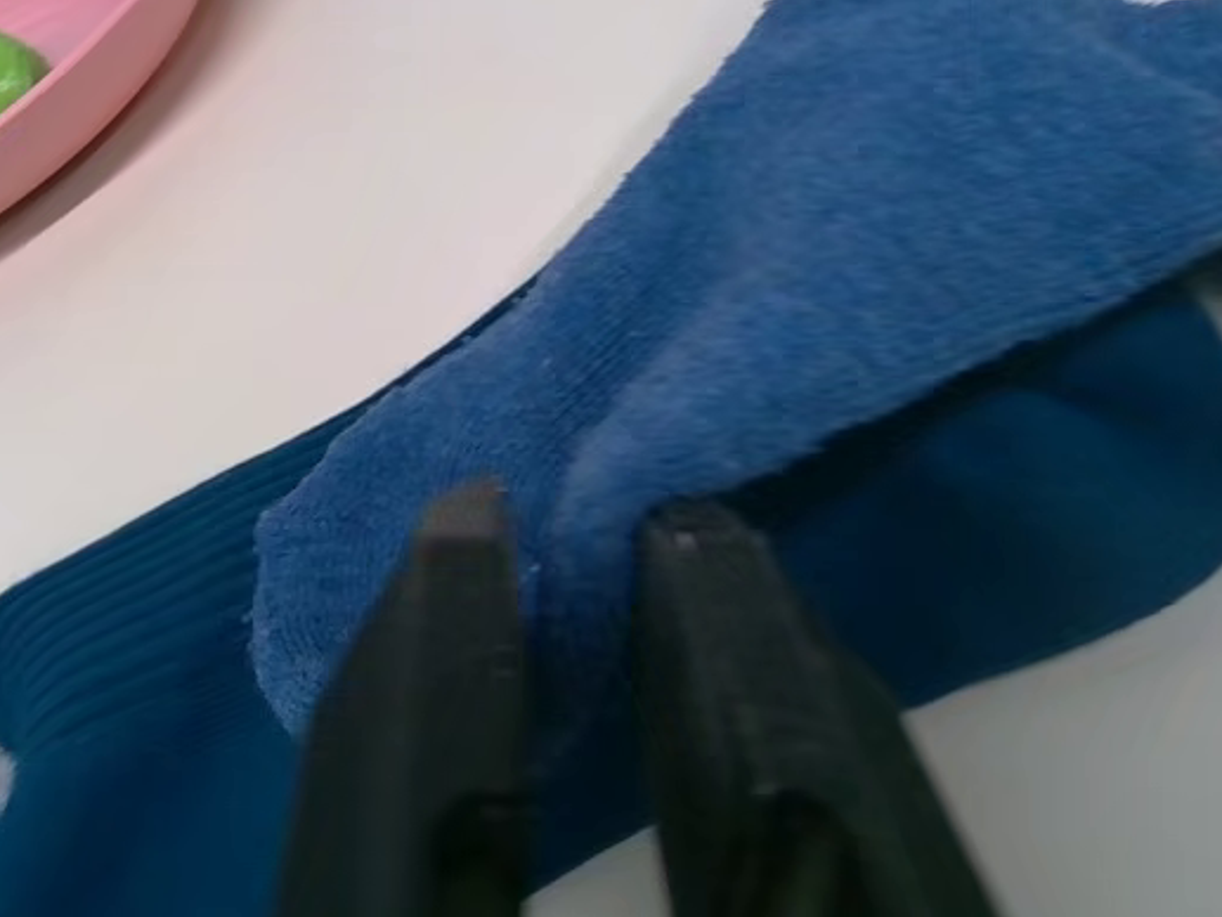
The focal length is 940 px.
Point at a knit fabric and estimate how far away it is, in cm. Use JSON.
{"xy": [956, 145], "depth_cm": 10.5}
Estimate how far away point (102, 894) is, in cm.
11.7
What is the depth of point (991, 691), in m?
0.10
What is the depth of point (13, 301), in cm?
22.9
